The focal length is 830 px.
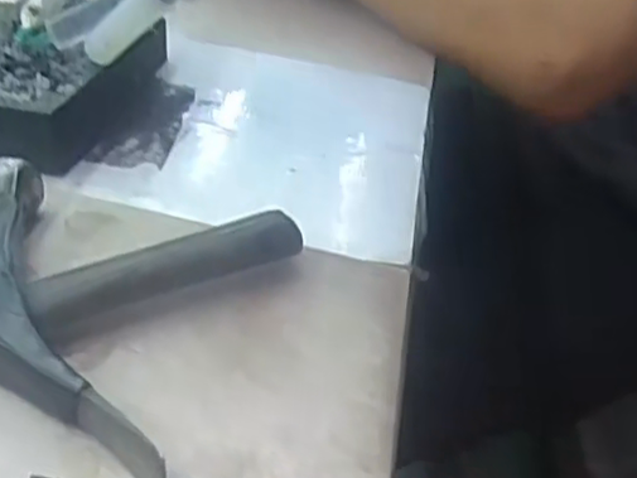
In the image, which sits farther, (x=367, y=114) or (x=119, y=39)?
(x=367, y=114)

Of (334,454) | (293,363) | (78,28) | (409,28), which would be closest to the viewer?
(334,454)

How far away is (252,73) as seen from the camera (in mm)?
473

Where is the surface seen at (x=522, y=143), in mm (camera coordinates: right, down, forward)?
(161, -76, 667)

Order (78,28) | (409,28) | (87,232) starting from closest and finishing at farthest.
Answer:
(87,232)
(78,28)
(409,28)

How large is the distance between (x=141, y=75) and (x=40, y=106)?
88mm

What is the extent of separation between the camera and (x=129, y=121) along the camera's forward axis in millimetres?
426

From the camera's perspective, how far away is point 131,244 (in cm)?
35.4

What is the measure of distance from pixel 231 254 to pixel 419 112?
18.4 cm

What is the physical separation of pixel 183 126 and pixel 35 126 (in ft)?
0.275

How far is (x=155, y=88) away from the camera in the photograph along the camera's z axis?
0.456 metres

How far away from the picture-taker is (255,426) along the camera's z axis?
284 mm

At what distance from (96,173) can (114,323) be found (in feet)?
0.365

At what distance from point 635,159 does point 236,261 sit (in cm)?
45.3

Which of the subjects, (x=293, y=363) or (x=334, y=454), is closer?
(x=334, y=454)

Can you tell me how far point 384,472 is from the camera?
273 mm

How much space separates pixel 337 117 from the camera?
1.448 ft

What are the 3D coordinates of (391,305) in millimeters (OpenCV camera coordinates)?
(30, 27, 339)

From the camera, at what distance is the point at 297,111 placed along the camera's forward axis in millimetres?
446

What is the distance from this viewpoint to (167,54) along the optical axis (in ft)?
1.583

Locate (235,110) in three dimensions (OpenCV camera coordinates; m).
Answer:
(-0.045, -0.069, 0.446)

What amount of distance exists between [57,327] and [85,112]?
0.447ft

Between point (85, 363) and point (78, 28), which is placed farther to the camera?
point (78, 28)
